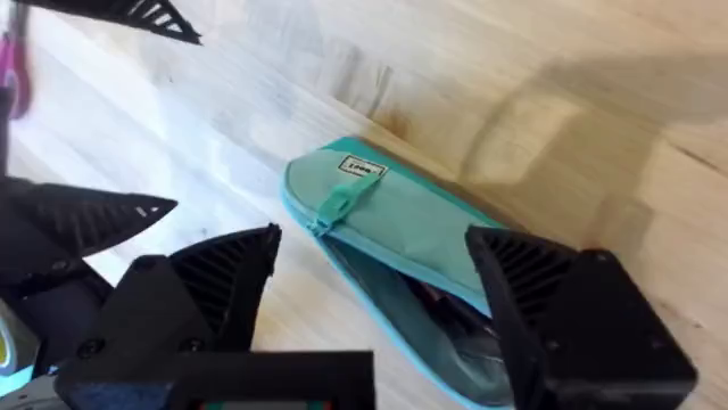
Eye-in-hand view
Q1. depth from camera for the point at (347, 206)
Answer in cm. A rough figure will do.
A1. Approx. 28 centimetres.

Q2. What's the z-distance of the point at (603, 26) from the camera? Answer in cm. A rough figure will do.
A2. Approx. 27 centimetres.

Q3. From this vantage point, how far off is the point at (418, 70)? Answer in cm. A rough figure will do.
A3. Approx. 32 centimetres.

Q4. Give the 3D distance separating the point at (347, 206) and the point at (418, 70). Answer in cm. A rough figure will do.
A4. Approx. 13 centimetres.

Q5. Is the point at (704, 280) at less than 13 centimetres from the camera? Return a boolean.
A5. False

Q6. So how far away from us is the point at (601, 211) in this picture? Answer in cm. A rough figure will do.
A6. Approx. 29 centimetres.

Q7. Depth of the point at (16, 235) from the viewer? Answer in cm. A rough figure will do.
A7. Approx. 22 centimetres.

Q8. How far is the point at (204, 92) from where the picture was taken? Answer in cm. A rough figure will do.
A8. Approx. 41 centimetres.

